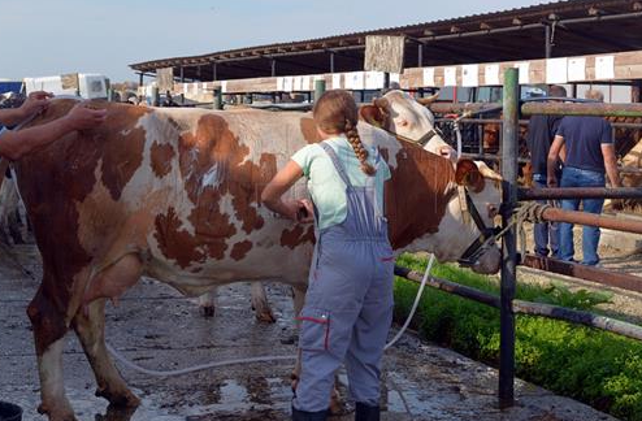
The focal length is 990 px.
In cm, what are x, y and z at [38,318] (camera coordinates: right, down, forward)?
(-148, 57, 522)

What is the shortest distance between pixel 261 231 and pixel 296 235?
0.67ft

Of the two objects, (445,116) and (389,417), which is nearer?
(389,417)

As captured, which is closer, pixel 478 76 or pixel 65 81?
pixel 478 76

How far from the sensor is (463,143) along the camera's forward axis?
17299 millimetres

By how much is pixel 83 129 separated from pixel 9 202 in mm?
6777

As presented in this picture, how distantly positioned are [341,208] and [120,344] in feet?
9.45

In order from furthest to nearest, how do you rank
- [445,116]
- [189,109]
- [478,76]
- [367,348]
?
1. [445,116]
2. [478,76]
3. [189,109]
4. [367,348]

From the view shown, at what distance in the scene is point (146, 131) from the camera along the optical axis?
17.7 feet

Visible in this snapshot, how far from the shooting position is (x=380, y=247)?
4.64 metres

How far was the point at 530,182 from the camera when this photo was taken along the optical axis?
13.6 meters

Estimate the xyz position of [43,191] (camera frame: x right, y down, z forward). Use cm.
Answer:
(-147, -10, 524)

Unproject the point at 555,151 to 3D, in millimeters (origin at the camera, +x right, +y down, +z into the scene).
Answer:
(2749, -694, 11620)

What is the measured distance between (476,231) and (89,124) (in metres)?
2.35

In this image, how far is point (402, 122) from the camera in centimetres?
922

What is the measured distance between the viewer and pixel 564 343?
645 centimetres

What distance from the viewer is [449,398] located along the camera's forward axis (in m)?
5.77

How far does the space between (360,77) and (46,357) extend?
387 inches

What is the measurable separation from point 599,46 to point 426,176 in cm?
1376

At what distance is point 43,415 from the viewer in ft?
17.1

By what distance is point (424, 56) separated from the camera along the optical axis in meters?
22.0

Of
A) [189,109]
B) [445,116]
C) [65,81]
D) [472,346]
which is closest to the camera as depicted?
[189,109]

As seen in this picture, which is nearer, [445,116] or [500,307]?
[500,307]
